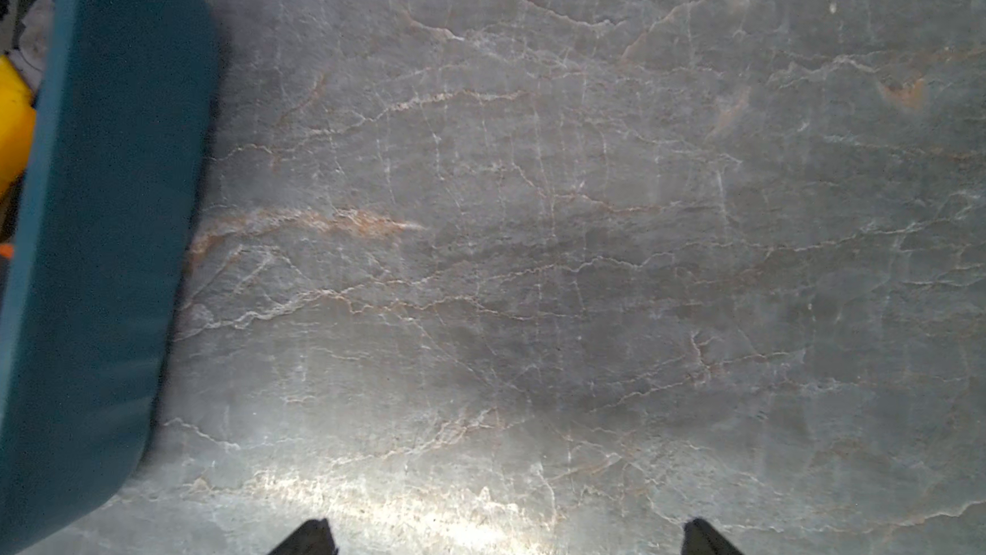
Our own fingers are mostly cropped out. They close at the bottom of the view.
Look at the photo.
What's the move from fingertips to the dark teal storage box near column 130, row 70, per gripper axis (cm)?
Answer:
Left by 11.7 cm, then up by 10.2 cm, then forward by 7.5 cm
